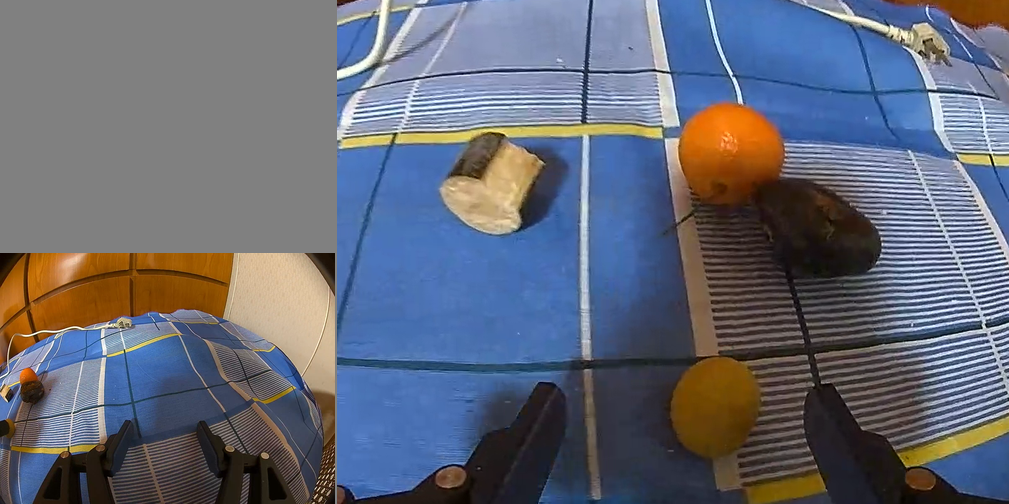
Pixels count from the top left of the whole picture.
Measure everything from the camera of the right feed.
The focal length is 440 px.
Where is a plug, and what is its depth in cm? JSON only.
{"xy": [927, 40], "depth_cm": 26.6}
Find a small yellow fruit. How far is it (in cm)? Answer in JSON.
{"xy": [715, 406], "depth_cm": 11.6}
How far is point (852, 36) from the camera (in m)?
0.241
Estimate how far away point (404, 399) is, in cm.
11.8
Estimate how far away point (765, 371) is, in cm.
14.4
